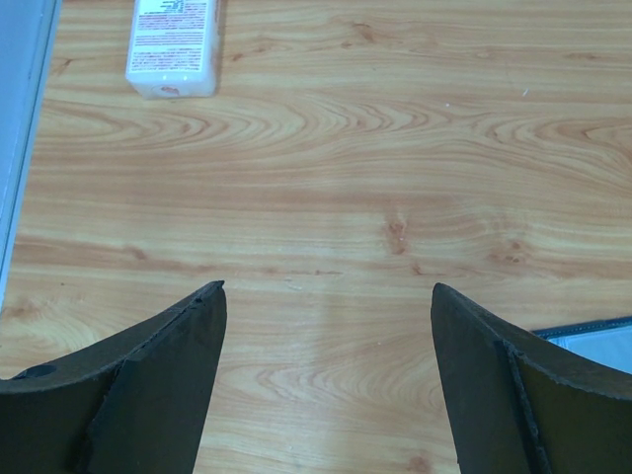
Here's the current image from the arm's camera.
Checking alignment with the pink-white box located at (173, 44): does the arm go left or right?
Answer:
Left
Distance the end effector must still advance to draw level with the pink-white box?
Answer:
265 millimetres
